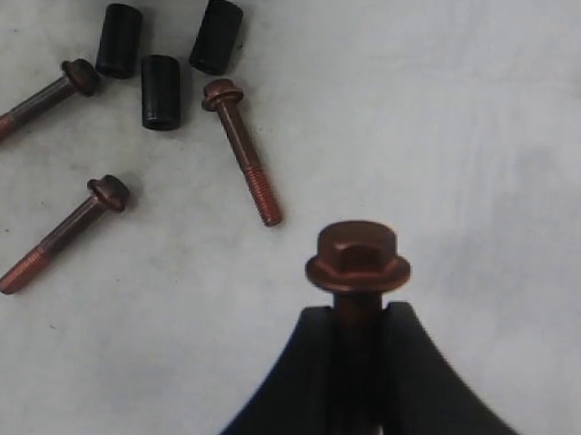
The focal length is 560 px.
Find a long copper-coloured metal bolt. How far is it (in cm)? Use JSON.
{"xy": [110, 194], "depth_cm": 25.7}
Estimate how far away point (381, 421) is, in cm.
10.5
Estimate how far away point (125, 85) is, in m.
0.283
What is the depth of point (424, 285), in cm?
24.5
